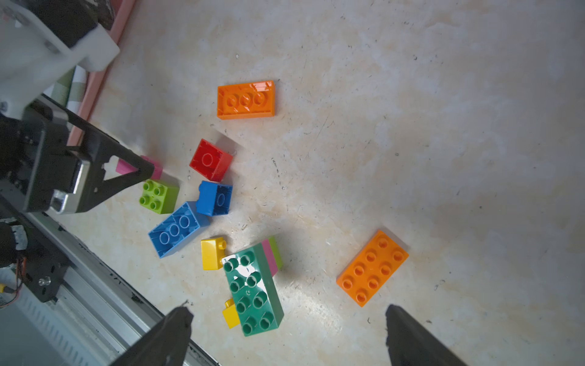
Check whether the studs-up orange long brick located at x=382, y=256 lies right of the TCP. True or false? true
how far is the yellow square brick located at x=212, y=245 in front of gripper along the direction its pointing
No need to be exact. 0.11 metres
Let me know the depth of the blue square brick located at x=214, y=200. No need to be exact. 0.21 metres
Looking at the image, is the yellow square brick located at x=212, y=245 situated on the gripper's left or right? left
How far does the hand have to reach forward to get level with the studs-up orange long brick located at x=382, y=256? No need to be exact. 0.08 metres
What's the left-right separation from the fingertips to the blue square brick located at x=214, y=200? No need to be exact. 0.08 metres left
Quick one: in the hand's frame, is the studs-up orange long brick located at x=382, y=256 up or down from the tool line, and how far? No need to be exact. 0.04 metres down
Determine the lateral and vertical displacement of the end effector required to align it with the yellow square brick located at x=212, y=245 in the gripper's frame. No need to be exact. 0.08 metres left, then 0.06 metres down
